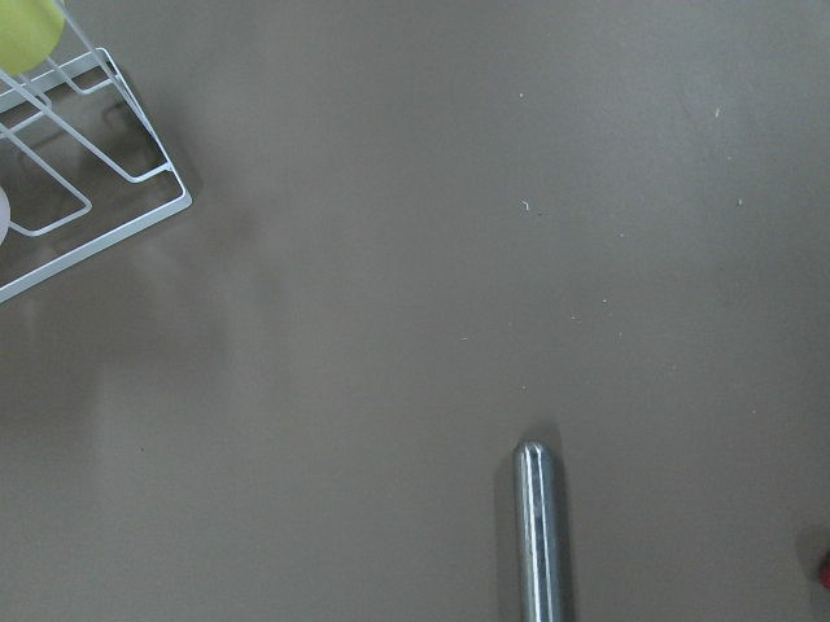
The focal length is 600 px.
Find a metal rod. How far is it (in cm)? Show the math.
Pixel: (534, 459)
Edges: (519, 533), (556, 531)
Span in pixels = √((556 − 519)² + (533 − 531)²) = 37 px
True span ≈ 2.2 cm
Distance from the camera = focal length × true span ÷ span in pixels = 600 × 2.2 ÷ 37 = 35.7 cm
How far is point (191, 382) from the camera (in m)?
0.376
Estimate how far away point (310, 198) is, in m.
0.408
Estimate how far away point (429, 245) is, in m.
0.406
